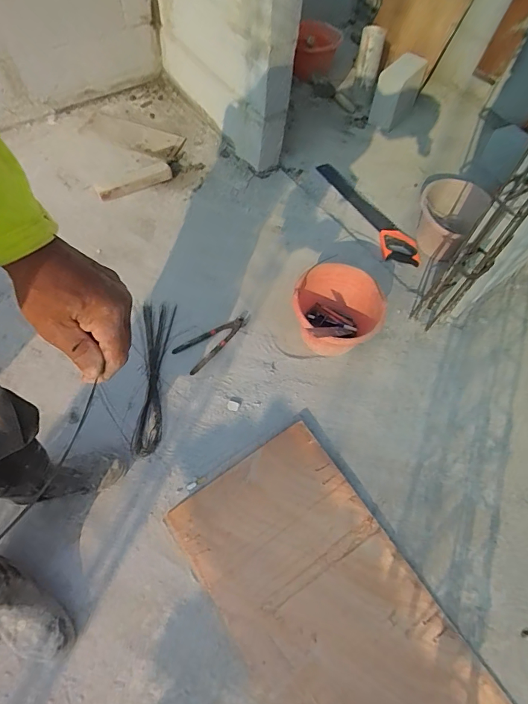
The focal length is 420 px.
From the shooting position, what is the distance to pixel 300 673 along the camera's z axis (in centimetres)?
82.3

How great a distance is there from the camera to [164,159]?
1591 mm

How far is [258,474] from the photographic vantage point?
99.8cm

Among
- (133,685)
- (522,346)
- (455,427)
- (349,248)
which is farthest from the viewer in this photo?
(349,248)

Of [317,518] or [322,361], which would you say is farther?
[322,361]

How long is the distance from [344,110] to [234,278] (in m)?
1.031

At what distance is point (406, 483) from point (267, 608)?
0.428 metres

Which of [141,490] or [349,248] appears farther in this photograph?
[349,248]

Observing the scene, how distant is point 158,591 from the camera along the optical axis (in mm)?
874

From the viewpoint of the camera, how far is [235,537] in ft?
3.056

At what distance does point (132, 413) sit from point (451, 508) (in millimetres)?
812

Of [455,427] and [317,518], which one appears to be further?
[455,427]

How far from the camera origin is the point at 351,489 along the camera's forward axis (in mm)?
981

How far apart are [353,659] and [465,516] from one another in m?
0.405

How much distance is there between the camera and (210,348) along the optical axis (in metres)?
1.164

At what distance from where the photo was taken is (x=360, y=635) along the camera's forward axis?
0.859 m

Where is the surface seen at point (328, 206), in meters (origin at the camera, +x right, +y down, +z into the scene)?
(0.232, -0.525, 1.520)

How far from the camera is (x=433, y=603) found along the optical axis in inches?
35.44

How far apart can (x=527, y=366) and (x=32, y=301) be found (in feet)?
4.204

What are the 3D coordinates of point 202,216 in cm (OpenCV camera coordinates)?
(-21.8, -48.0, 148.8)

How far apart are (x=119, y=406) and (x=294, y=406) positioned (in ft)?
1.462

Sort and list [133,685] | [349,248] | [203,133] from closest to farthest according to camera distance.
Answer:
1. [133,685]
2. [349,248]
3. [203,133]

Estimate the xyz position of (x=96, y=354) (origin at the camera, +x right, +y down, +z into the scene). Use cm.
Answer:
(-13.6, 0.2, 34.3)
